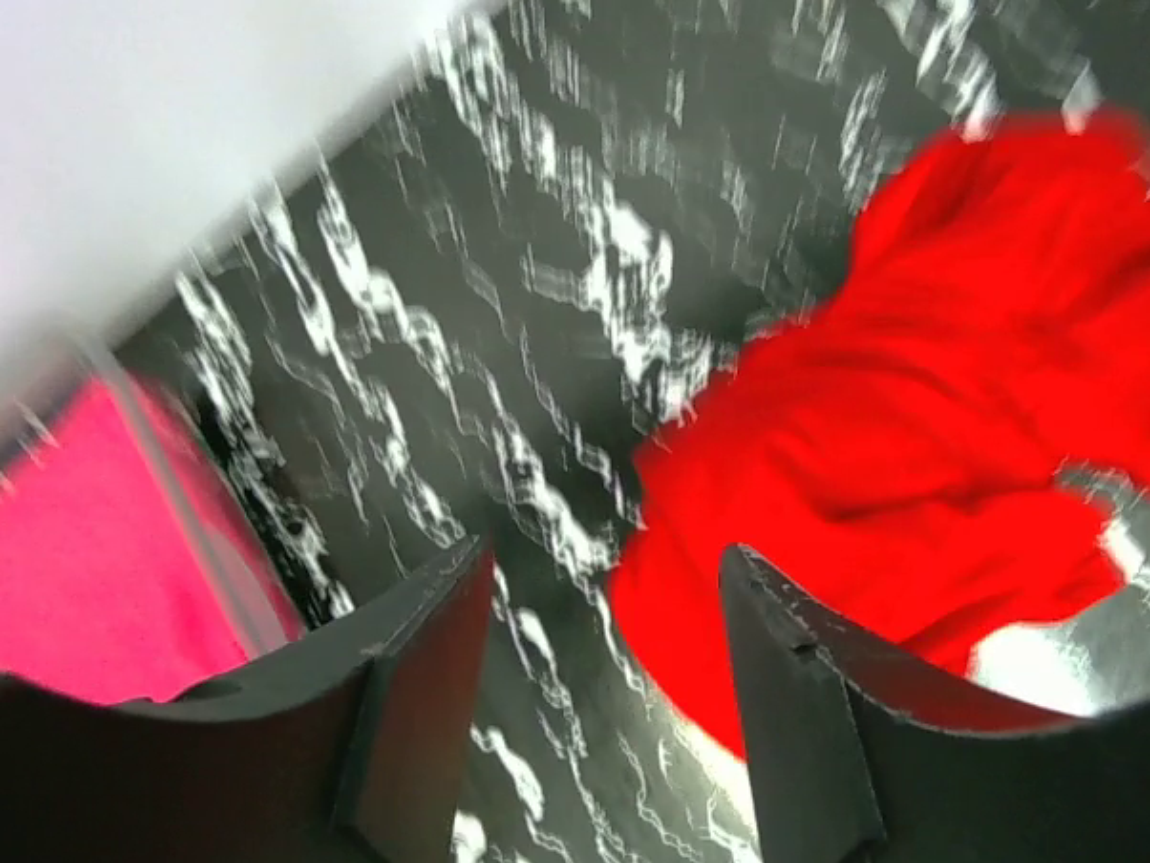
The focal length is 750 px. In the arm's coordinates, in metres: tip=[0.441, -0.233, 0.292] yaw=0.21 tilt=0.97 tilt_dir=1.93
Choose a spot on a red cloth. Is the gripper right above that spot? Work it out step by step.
Red cloth: at (1024, 319)
Going straight down, the gripper lands at: (710, 541)
Gap right in the image ≈ 0.158 m
Gap up in the image ≈ 0.115 m
Image right, in the arm's axes = (cos(yaw), sin(yaw)) = (cos(0.21), sin(0.21)) = (0.978, 0.208)
Image up, in the arm's axes = (-sin(yaw), cos(yaw)) = (-0.208, 0.978)
Move = gap right × image right + gap up × image up = 0.158 × (0.978, 0.208) + 0.115 × (-0.208, 0.978) = (0.131, 0.145) m
Target = tip + move = (0.441, -0.233) + (0.131, 0.145) = (0.572, -0.088) m
Length of the move = √(0.131² + 0.145²) = 0.195 m
Lined up (within 0.02 m)? 0.195 ≥ 0.02, so no
